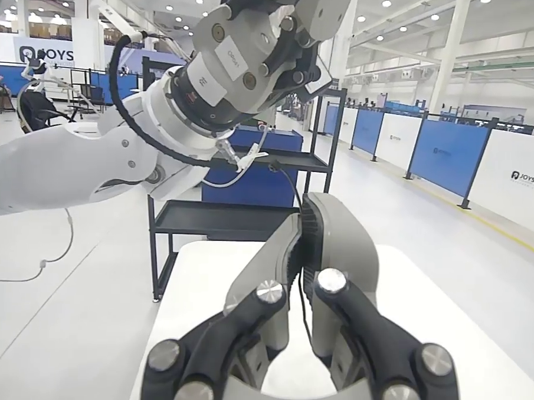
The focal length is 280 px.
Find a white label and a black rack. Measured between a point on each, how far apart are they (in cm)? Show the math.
White label: pixel (229, 54), depth ≈ 19.9 cm
Black rack: pixel (216, 220), depth ≈ 135.4 cm
Gap across the image ≈ 35.1 cm
Depth gap = 135.4 − 19.9 = 115.5 cm
Straight-line distance = √(gap across the image² + depth gap²) = √(35.1² + 115.5²) = 120.7 cm
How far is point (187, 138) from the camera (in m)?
0.246
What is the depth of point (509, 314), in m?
1.810
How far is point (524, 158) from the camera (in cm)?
300.6
